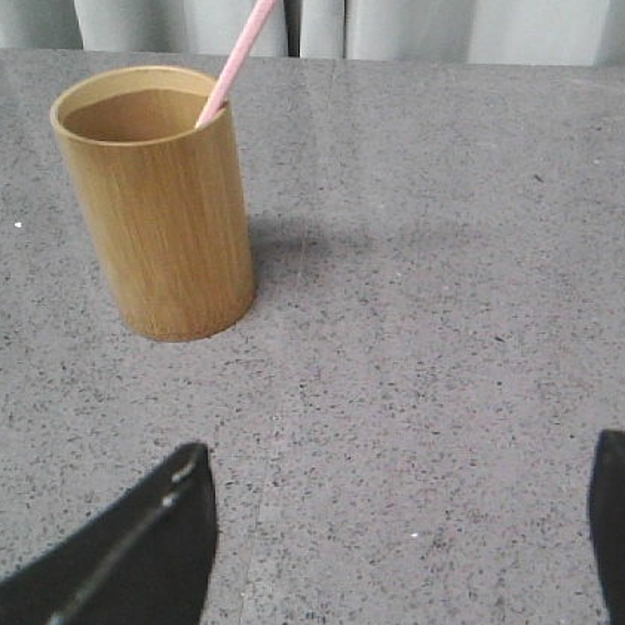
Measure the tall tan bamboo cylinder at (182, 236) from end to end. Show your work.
Physical size ~ 14.7 cm
Opposite edges: (124, 69), (216, 332)
Size in the image = sqrt((216 - 124)**2 + (332 - 69)**2) = 279 px
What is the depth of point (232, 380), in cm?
39.3
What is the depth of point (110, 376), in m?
0.393
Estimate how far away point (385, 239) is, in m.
0.488
